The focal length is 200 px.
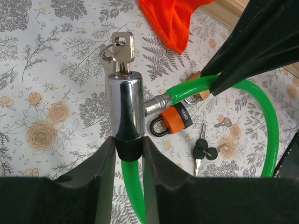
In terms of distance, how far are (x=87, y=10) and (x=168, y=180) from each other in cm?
37.0

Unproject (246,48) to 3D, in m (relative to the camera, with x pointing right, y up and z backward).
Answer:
(0.063, 0.042, -0.137)

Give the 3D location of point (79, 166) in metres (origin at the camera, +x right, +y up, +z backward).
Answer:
(-0.031, -0.024, -0.087)

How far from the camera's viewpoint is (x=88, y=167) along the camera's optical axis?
8.5cm

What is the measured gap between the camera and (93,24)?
13.83 inches

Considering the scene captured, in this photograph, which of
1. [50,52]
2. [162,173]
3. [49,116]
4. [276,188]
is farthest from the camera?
[50,52]

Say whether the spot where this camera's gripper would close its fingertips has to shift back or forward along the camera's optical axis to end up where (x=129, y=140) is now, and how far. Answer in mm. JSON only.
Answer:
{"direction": "back", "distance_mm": 23}

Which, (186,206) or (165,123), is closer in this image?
(186,206)

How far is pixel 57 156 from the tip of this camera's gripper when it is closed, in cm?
17.7

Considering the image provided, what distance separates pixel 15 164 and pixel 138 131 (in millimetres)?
220

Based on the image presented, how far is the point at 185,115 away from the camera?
0.347 meters

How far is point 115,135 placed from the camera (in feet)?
0.418

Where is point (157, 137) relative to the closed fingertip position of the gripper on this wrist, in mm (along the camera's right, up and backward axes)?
(27, -23, -195)

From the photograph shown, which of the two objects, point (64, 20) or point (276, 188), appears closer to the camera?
point (276, 188)

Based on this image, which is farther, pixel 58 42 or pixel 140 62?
pixel 140 62

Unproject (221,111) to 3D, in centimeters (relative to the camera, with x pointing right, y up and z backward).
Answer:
(14.2, 0.0, -41.4)

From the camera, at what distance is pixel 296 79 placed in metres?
0.538

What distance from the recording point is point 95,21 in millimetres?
354

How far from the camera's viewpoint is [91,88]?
320 millimetres

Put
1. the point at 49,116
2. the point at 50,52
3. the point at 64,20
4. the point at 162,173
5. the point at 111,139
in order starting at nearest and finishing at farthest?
the point at 162,173, the point at 111,139, the point at 49,116, the point at 50,52, the point at 64,20

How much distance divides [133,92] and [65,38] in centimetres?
26.9

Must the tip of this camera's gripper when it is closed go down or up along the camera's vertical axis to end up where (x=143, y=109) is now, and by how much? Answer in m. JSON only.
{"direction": "up", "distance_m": 0.022}

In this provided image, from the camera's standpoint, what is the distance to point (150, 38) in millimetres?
392

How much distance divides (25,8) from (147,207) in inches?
14.29

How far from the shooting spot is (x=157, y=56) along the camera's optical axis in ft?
1.272

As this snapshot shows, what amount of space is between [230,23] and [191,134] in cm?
28.4

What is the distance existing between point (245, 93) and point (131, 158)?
15.66 inches
